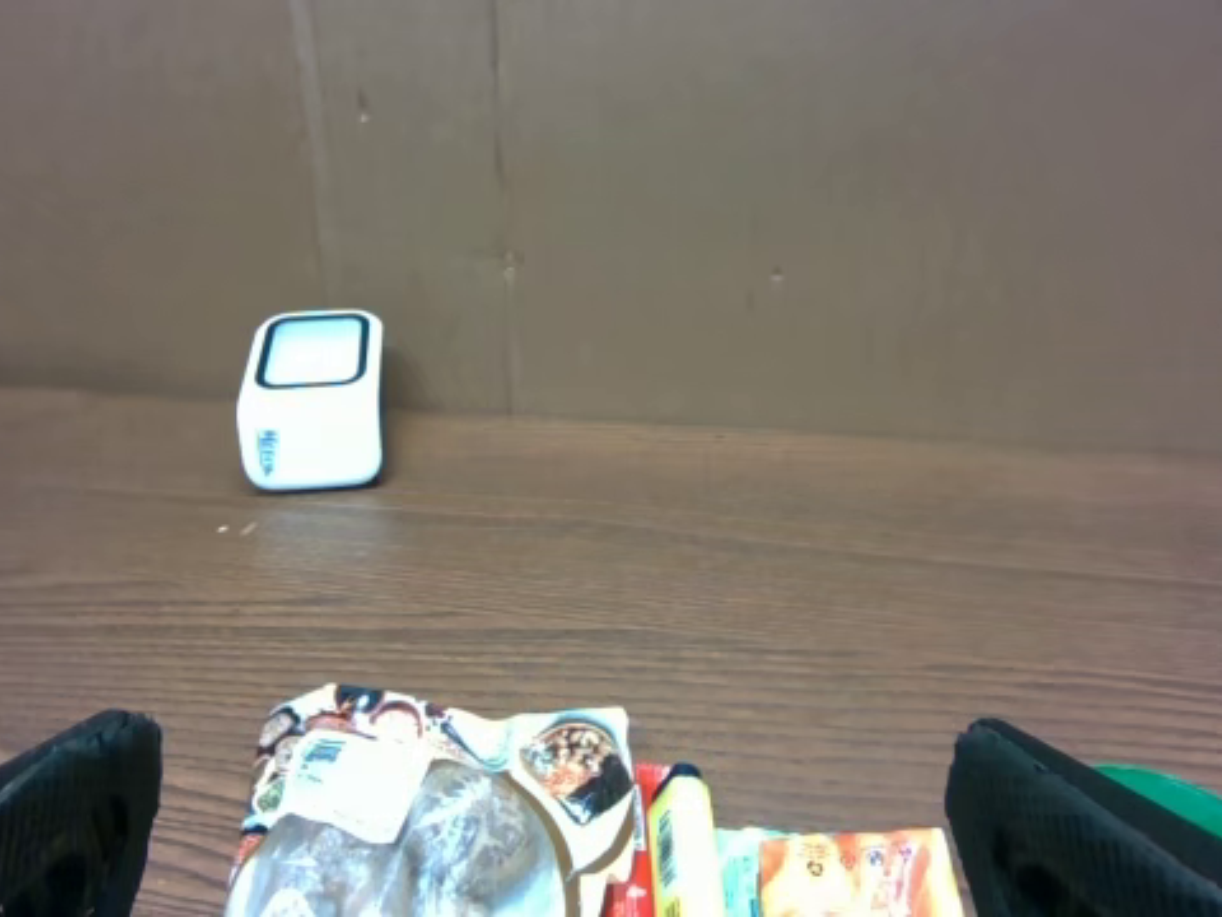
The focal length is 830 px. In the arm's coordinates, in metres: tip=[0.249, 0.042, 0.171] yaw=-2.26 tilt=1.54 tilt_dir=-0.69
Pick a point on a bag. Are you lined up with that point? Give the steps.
Bag: at (426, 803)
Spot straight below the gripper: below the image
Gap right in the image ≈ -0.048 m
Gap up in the image ≈ 0.125 m
Image right, in the arm's axes = (cos(yaw), sin(yaw)) = (cos(-2.26), sin(-2.26)) = (-0.636, -0.772)
Image up, in the arm's axes = (-sin(yaw), cos(yaw)) = (0.772, -0.636)
Move = gap right × image right + gap up × image up = -0.048 × (-0.636, -0.772) + 0.125 × (0.772, -0.636) = (0.127, -0.042) m
Goal = tip + move = (0.249, 0.042) + (0.127, -0.042) = (0.376, 0.000) m
Distance to move = √(0.127² + (-0.042)²) = 0.134 m
Lined up (within 0.02 m)? 0.134 ≥ 0.02, so no
